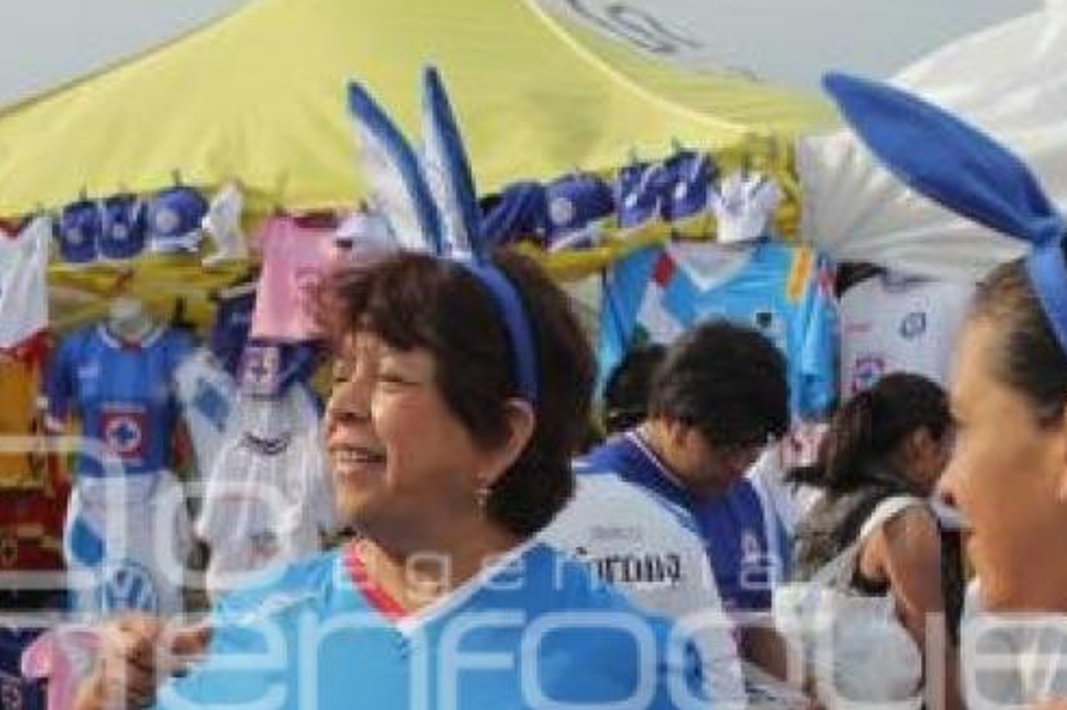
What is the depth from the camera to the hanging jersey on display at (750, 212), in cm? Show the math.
Opposite edges: (707, 200), (783, 200)
Actual span across the line of sight ≈ 23.8 cm
Apparent span = 783 − 707 = 76 px
Focal length ≈ 2080 px
Distance from the camera = focal length × actual span / apparent span = 2080 × 23.8 / 76 = 651.4 cm
